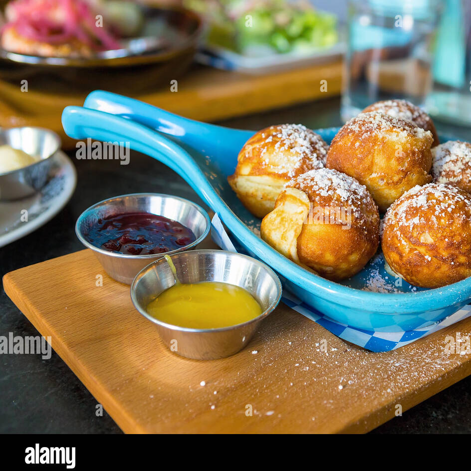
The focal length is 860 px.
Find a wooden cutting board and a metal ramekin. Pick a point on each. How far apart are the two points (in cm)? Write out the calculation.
Wooden cutting board: at (276, 354), depth ≈ 39.3 cm
Metal ramekin: at (205, 273), depth ≈ 41.2 cm
Offset in the image plane ≈ 5.0 cm
Depth offset = 41.2 − 39.3 = 1.9 cm
Straight-line distance = √(offset in the image plane² + depth offset²) = √(5.0² + 1.9²) = 5.3 cm
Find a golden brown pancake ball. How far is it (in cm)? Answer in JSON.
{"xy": [324, 223], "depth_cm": 40.4}
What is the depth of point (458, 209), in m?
0.405
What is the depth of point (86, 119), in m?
0.445
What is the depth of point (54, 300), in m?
0.416
